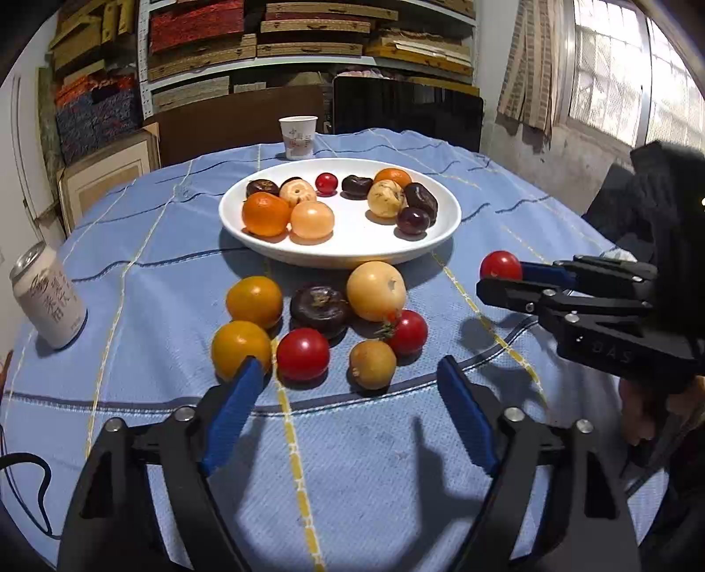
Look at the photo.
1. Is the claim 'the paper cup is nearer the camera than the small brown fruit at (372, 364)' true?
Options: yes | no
no
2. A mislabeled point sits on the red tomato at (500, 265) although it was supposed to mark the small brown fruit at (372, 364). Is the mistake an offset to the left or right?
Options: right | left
right
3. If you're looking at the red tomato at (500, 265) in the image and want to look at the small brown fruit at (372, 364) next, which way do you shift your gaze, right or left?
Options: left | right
left
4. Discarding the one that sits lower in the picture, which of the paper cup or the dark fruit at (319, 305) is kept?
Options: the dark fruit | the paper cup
the paper cup
